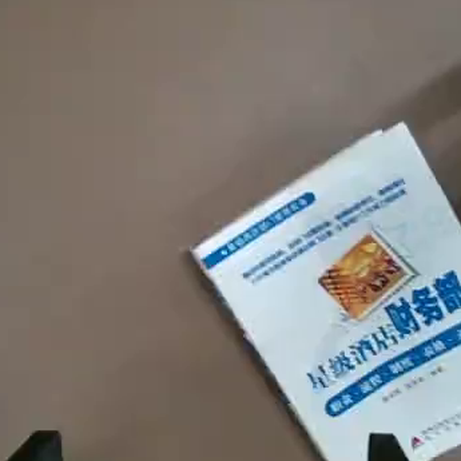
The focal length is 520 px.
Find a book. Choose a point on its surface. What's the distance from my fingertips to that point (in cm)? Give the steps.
Where the fingertips would meet: pixel (218, 440), depth: about 15.6 cm
Book: pixel (357, 287), depth: about 37.6 cm
Ahead = object depth - fingertip depth = 37.6 - 15.6 = 22.0 cm
Right of the fingertips: about 8.9 cm
Down from the fingertips: about -3.9 cm
Total distance = sqrt(ahead^2 + right^2 + down^2) = sqrt(22.0^2 + 8.9^2 + (-3.9)^2) = 24.1 cm
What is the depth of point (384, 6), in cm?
40.9
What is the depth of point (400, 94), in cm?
41.5
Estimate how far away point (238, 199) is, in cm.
38.2
